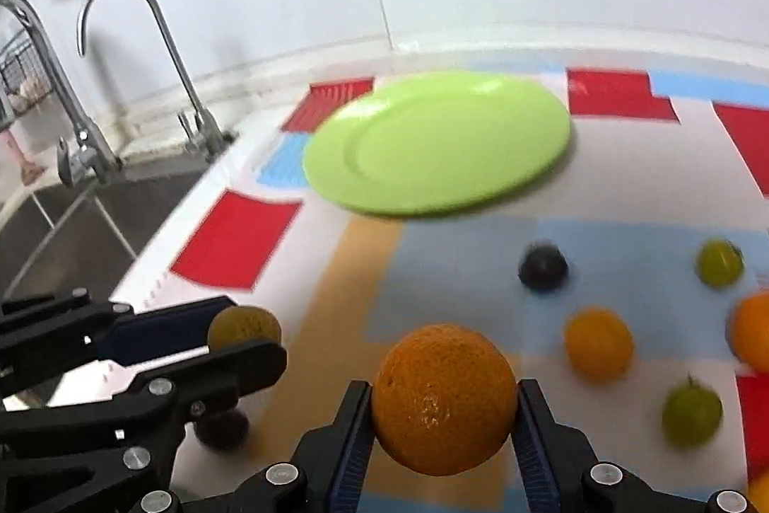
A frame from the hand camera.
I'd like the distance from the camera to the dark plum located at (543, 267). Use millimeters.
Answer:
218mm
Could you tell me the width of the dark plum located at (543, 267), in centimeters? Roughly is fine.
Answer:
3cm
